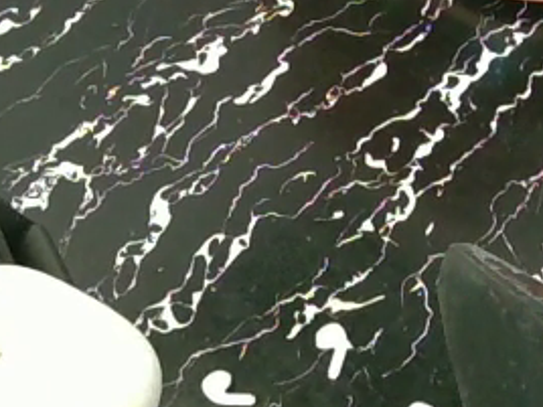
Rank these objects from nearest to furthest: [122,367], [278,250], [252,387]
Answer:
1. [122,367]
2. [252,387]
3. [278,250]

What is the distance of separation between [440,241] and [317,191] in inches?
3.46

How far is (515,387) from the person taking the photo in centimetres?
11.5

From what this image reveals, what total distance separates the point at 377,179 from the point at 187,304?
0.153 m

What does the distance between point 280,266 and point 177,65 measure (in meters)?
0.194

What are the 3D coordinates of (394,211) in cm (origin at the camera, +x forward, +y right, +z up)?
(53.0, 8.0, -0.5)

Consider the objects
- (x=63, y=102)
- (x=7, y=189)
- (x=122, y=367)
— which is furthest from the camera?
(x=63, y=102)

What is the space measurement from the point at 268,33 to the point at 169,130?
0.379 feet

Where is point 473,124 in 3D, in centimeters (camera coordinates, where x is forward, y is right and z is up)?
(55.9, 13.9, 5.5)

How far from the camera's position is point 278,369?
483mm

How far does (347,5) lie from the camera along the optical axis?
24.75 inches

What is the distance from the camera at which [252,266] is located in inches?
20.48

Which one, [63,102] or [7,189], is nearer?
[7,189]

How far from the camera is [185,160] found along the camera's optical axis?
56.8 cm

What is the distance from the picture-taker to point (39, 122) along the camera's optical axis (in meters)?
0.601

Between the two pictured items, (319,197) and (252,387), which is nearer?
(252,387)

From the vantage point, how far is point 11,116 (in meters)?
0.607

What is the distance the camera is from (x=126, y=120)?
1.943 feet

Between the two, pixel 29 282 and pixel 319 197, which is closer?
pixel 29 282

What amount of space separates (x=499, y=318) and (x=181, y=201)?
44.1 cm

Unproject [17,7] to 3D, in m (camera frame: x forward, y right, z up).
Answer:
(0.670, -0.222, 0.171)

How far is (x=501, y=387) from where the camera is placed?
12.0cm

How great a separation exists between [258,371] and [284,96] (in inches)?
8.26
